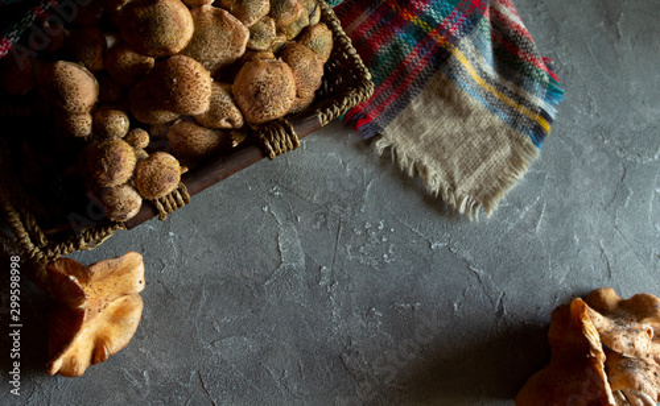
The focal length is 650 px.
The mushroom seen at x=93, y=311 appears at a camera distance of 40.7 centimetres.
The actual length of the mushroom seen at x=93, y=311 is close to 9.0 centimetres.
